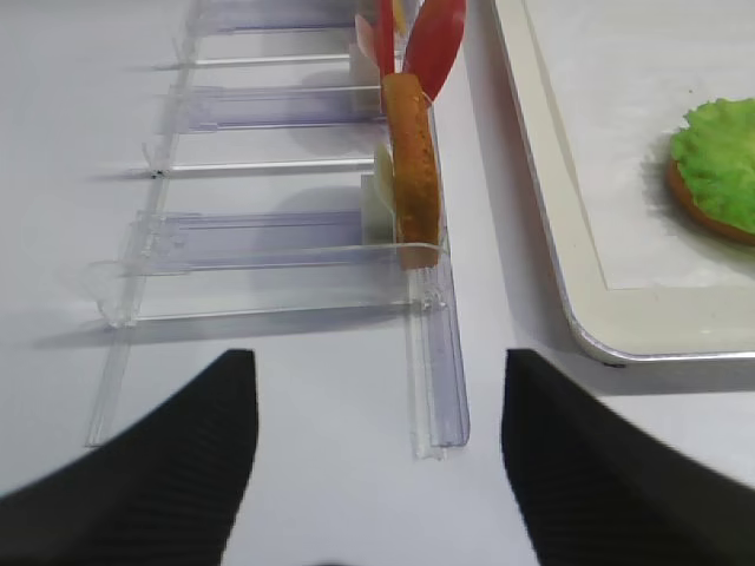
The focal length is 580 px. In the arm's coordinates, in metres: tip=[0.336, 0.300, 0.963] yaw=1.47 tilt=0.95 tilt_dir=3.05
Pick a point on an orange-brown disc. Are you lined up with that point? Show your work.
Orange-brown disc: pixel (413, 155)
Spot straight below the gripper: (380, 518)
Error right in the picture ~ 0.016 m
Error up in the picture ~ 0.131 m
Picture right, in the arm's axes = (cos(yaw), sin(yaw)) = (cos(1.47), sin(1.47)) = (0.101, 0.995)
Picture up, in the arm's axes = (-sin(yaw), cos(yaw)) = (-0.995, 0.101)
Move = error right * picture right + error up * picture up = 0.016 * (0.101, 0.995) + 0.131 * (-0.995, 0.101) = (-0.129, 0.029) m
Target = tip + move = (0.336, 0.300) + (-0.129, 0.029) = (0.207, 0.329) m
Distance to move = sqrt((-0.129)**2 + 0.029**2) = 0.132 m
Lined up (within 0.02 m)? 0.132 >= 0.02, so no
